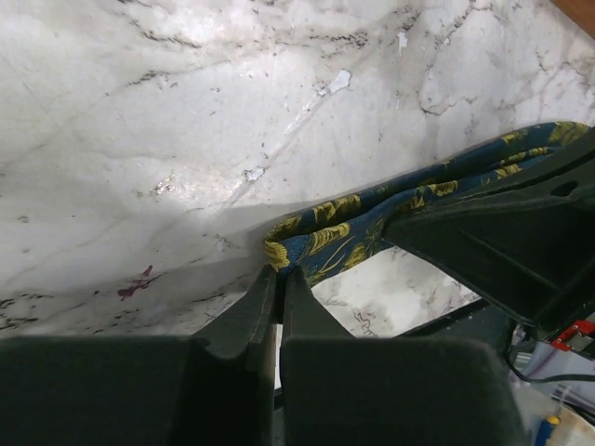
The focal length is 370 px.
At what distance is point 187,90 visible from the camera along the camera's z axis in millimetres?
116

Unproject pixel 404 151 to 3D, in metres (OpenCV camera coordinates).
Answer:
(0.055, -0.040, 0.193)

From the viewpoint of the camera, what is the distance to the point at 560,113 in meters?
0.30

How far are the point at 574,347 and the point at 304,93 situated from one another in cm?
15.6

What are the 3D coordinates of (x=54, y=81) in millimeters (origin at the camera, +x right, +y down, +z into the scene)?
(-65, -38, 95)

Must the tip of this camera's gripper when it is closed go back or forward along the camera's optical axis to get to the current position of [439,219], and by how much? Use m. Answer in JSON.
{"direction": "forward", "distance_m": 0.023}

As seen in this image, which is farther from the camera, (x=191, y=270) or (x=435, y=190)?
(x=435, y=190)

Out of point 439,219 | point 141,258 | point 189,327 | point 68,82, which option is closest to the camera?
point 68,82

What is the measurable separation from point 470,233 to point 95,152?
15.5 centimetres

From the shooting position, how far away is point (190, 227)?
132 mm

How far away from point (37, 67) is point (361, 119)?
0.395 feet

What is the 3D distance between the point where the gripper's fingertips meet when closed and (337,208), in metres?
0.04

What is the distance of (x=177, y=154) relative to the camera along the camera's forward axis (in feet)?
0.40

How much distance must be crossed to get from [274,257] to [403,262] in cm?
11.9

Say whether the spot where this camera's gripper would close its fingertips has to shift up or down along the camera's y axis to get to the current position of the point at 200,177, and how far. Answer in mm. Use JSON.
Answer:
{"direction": "up", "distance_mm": 36}

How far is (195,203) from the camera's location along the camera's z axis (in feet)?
0.43

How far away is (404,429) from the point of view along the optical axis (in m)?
0.03

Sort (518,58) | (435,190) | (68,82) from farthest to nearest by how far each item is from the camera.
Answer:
(518,58) > (435,190) > (68,82)

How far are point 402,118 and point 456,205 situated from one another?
0.168 ft

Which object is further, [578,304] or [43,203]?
[578,304]

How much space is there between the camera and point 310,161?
156 mm

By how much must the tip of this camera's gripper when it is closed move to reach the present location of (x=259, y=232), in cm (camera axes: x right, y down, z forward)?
(-1.0, -1.7, 0.2)

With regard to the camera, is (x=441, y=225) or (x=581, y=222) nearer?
(x=581, y=222)

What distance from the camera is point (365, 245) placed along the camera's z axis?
0.604 ft

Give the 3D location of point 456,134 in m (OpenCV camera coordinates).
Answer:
(0.093, -0.056, 0.217)

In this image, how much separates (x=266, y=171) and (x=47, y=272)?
3.16 inches

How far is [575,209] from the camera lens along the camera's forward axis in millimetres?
140
